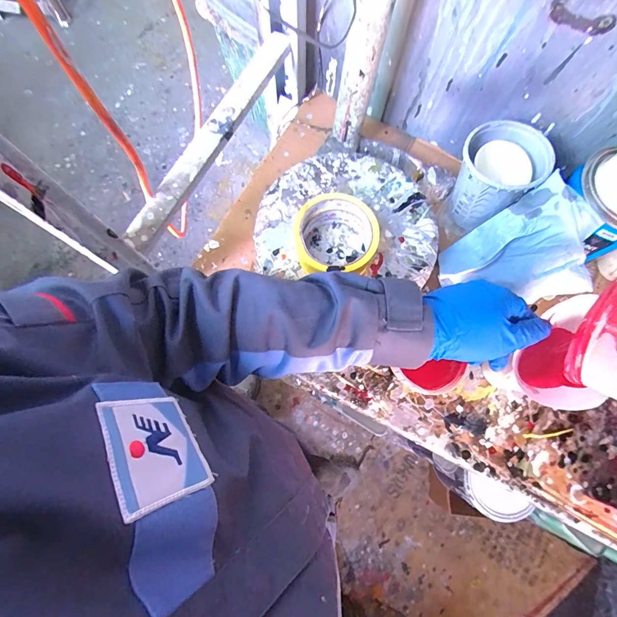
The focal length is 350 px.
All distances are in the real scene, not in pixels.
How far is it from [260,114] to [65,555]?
153.1 cm

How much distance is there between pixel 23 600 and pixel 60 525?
0.081 feet

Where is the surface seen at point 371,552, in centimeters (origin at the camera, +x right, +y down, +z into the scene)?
(20.9, 81.6, 115.8)

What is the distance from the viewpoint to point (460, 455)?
0.438 metres

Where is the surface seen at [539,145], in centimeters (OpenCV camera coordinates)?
(27.4, -19.4, 41.2)

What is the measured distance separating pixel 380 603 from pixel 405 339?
1252 millimetres

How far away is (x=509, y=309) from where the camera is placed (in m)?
0.303

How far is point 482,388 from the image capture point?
446 mm

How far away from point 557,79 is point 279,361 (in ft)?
1.396

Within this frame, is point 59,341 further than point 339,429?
No

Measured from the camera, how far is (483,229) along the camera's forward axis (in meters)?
0.453

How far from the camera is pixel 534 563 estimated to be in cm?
116.7

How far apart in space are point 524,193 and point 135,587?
19.45 inches

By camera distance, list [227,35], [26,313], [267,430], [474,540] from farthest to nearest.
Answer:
1. [474,540]
2. [227,35]
3. [267,430]
4. [26,313]

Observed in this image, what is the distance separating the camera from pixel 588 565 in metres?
1.122

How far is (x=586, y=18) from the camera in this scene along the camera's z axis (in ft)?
1.061

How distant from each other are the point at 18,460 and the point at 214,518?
112 mm

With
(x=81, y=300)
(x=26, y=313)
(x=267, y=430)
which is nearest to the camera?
(x=26, y=313)

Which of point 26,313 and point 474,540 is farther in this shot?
point 474,540

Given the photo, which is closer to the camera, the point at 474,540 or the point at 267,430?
the point at 267,430

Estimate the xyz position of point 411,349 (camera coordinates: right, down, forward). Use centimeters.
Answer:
(8.9, 3.5, 29.9)

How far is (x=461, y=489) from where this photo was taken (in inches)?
30.34

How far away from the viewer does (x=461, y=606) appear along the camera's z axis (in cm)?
114.1
